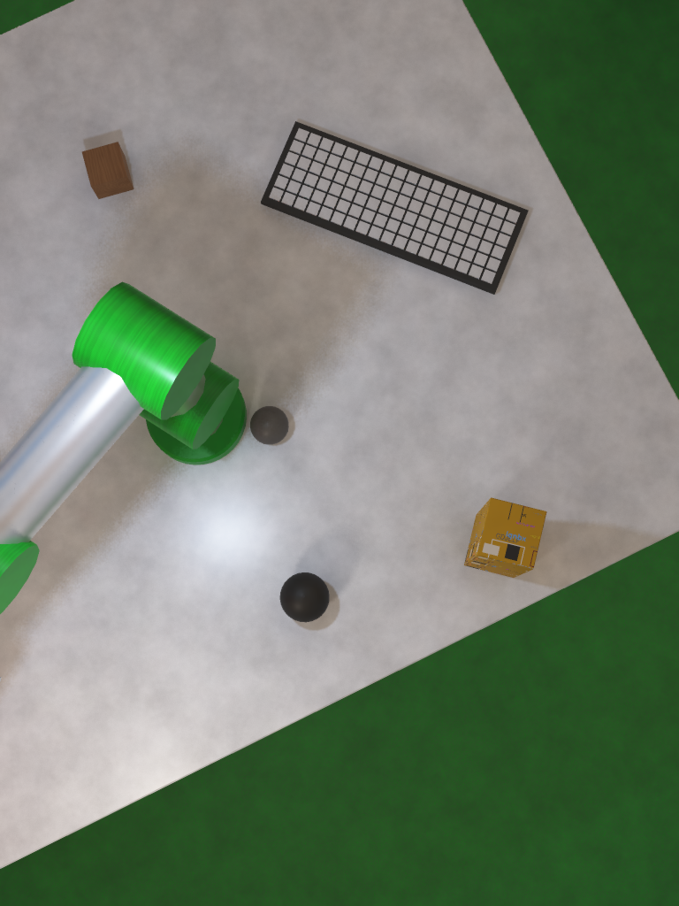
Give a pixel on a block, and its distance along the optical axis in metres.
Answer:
[108,170], 1.789 metres

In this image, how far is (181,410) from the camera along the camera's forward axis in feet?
5.006

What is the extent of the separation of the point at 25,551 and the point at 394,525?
567mm

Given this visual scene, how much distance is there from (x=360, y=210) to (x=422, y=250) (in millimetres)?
106

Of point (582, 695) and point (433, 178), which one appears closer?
point (433, 178)

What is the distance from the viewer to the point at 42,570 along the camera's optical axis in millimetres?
1762

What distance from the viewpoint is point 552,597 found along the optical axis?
2603 mm

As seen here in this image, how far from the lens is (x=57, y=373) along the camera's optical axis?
180.2 centimetres

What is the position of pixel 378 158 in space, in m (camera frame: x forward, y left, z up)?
(1.821, -0.056, 0.419)

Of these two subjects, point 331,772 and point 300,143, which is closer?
point 300,143

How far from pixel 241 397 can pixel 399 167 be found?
1.314 ft

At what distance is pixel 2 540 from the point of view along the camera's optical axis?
4.466 feet

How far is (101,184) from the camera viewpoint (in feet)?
5.873

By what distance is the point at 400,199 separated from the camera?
181.2 centimetres

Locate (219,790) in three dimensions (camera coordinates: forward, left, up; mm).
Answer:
(2560, 240, -676)

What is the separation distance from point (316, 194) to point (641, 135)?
1192 millimetres

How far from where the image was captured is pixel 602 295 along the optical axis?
180.3 cm
